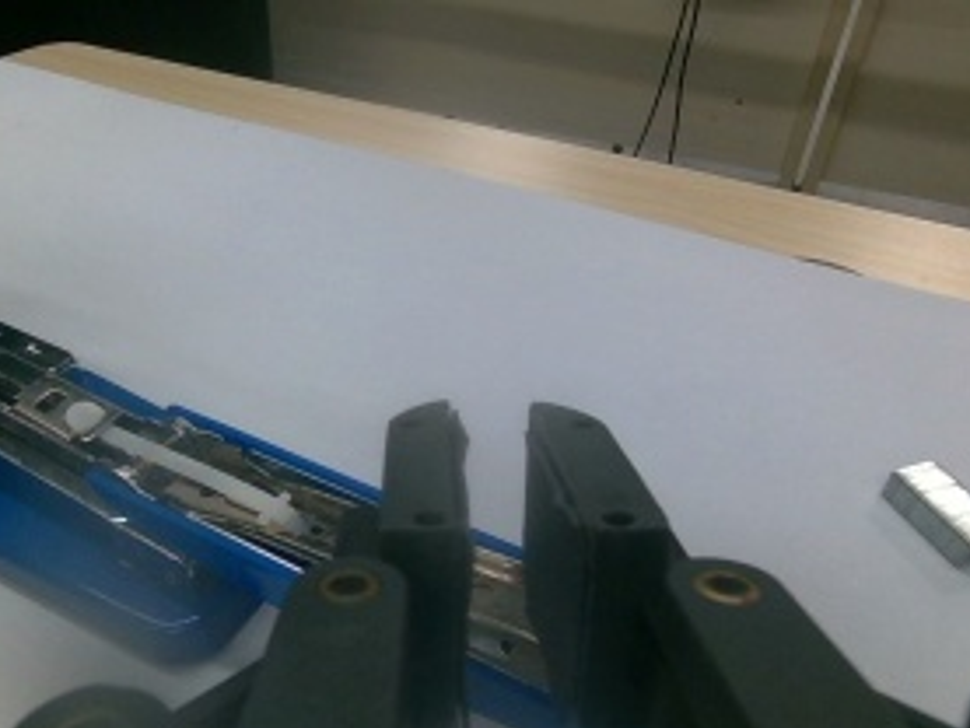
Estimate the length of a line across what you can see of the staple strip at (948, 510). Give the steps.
Actual size ≈ 1.5 cm
Edge pixels: (922, 537), (969, 490)
Apparent size = √((969 − 922)² + (537 − 490)²) = 66 px
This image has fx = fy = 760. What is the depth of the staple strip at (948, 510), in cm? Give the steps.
Distance from the camera = focal length × actual size / apparent size = 760 × 1.5 / 66 = 17.3 cm
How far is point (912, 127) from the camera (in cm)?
116.0
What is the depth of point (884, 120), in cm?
117.3
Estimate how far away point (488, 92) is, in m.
1.408
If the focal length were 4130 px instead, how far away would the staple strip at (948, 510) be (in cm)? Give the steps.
Distance from the camera = focal length × actual size / apparent size = 4130 × 1.5 / 66 = 93.9 cm
